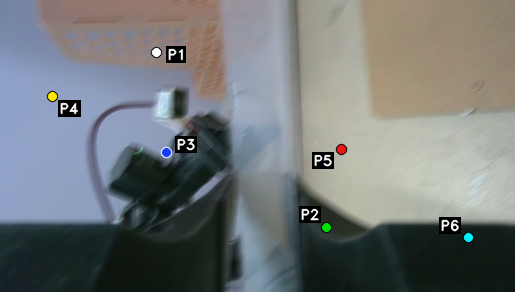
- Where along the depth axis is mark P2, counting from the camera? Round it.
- Somewhere near 7 cm.
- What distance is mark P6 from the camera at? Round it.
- Maybe 3 cm.
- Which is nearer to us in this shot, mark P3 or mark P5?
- The closer one is mark P5.
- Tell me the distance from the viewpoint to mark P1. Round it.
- Around 38 cm.
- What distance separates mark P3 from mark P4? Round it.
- About 30 cm, straight-line.
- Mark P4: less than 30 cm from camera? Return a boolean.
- False
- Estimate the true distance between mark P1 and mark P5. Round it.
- The distance is about 29 cm.
